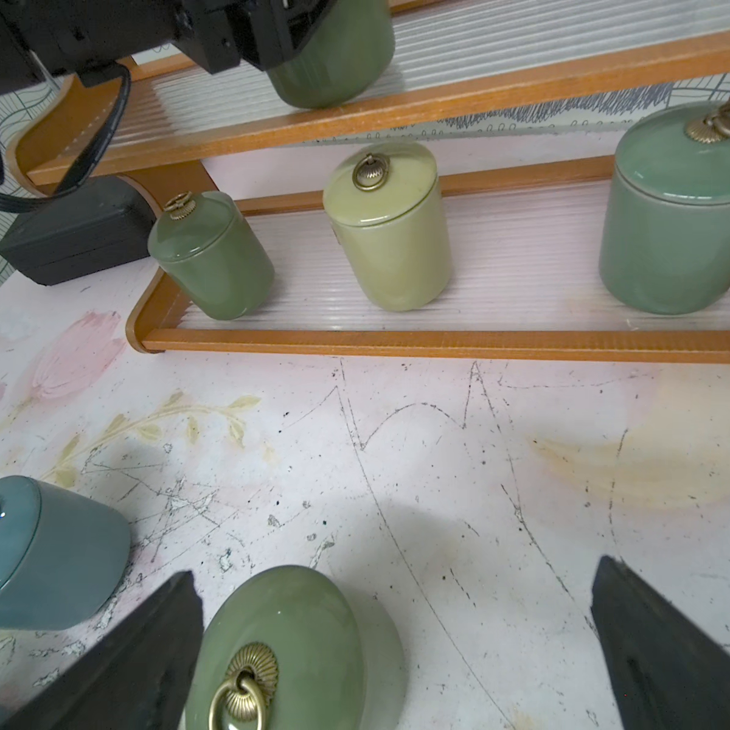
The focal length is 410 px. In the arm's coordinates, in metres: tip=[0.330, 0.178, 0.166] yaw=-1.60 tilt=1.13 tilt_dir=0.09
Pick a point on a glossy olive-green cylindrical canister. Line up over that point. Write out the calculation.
Glossy olive-green cylindrical canister: at (340, 64)
Going straight down, the gripper lands at: (465, 648)
Offset right in the image ~ -0.023 m
Offset up in the image ~ 0.222 m
Image right, in the arm's axes = (cos(yaw), sin(yaw)) = (cos(-1.60), sin(-1.60)) = (-0.029, -1.000)
Image up, in the arm's axes = (-sin(yaw), cos(yaw)) = (1.000, -0.029)
Move = offset right * image right + offset up * image up = -0.023 * (-0.029, -1.000) + 0.222 * (1.000, -0.029) = (0.223, 0.017) m
New position = tip + move = (0.330, 0.178) + (0.223, 0.017) = (0.553, 0.195) m
Length of the move = sqrt(0.223**2 + 0.017**2) = 0.224 m
Lined up before the move (within 0.02 m)? 0.224 >= 0.02, so no
